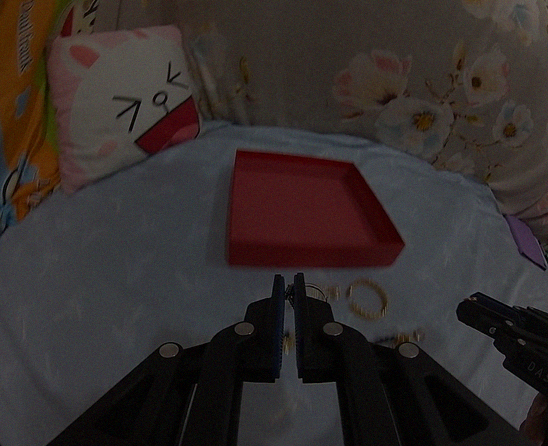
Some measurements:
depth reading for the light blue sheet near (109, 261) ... 268 mm
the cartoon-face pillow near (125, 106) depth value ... 363 mm
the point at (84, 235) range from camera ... 288 mm
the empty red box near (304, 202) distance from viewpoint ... 432 mm
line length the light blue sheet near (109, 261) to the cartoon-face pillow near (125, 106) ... 292 mm
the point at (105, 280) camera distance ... 247 mm
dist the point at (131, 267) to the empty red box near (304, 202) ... 301 mm
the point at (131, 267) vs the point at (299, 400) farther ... The point at (131, 267)
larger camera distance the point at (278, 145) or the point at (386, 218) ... The point at (278, 145)
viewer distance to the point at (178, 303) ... 250 mm
